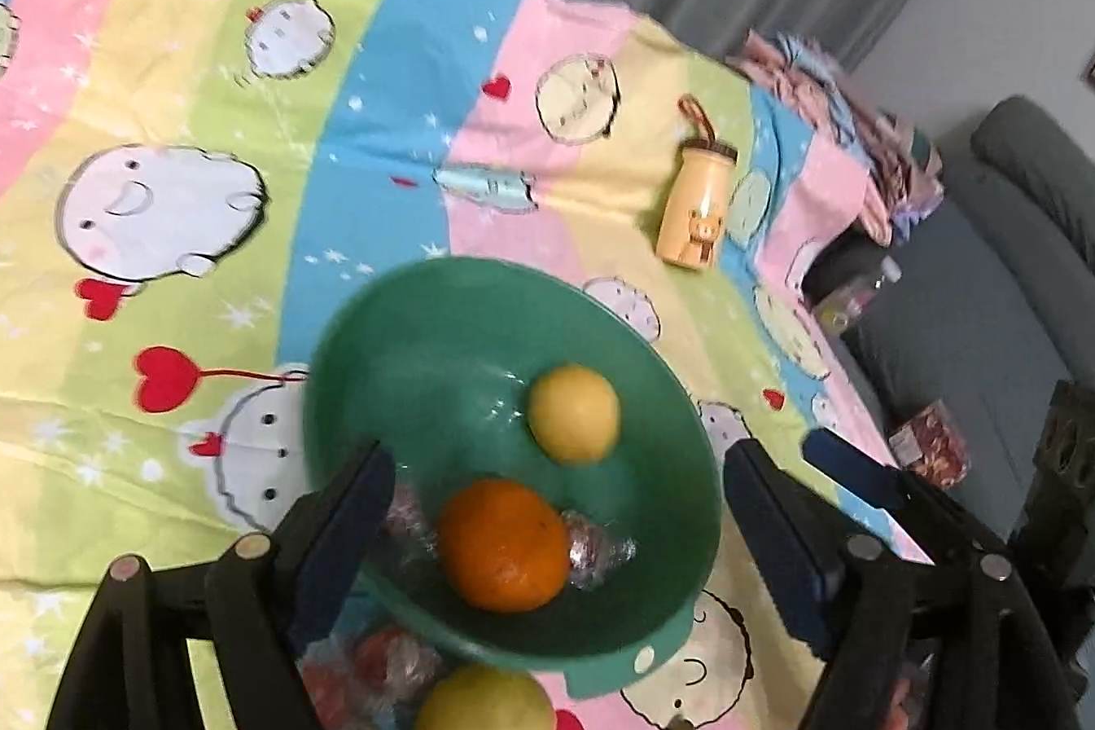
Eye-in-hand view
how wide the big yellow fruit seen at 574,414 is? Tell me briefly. Maybe 5.3 cm.
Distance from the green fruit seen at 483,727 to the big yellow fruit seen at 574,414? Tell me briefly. About 17.2 cm.
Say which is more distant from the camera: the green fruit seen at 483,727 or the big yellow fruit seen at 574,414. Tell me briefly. The big yellow fruit is more distant.
